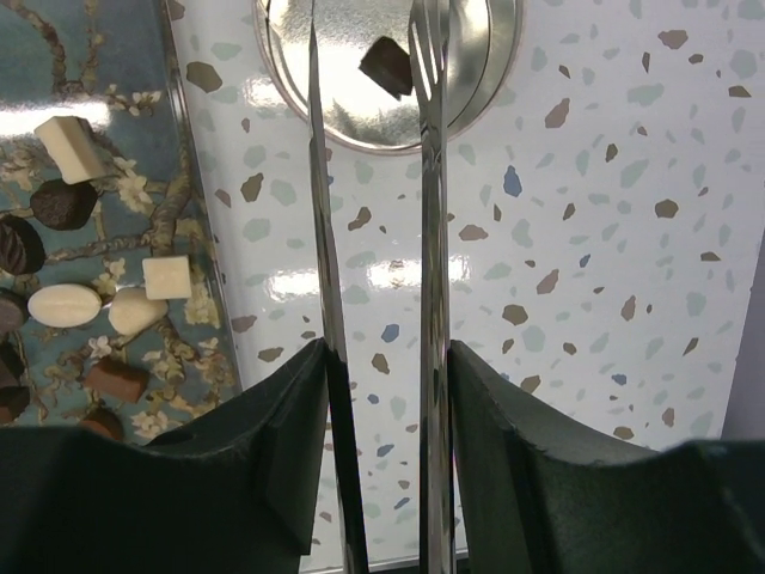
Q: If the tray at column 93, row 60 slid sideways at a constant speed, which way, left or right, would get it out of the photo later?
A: right
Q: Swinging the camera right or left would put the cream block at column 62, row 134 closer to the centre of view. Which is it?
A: left
